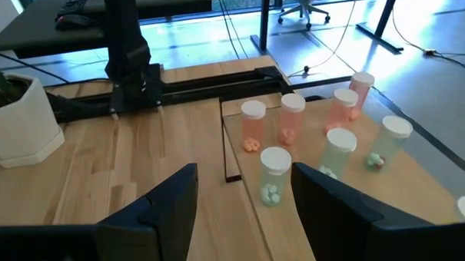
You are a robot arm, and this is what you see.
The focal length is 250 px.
<question>Camera's-eye view: which sideways move, right or left, would risk hitting the pink bottle seen at [292, 100]?</question>
<answer>Right</answer>
<question>If the pink bottle seen at [292, 100] were pushed farther away from the gripper in the camera view, which side of the gripper would it end up on, left or right?</question>
<answer>Right</answer>
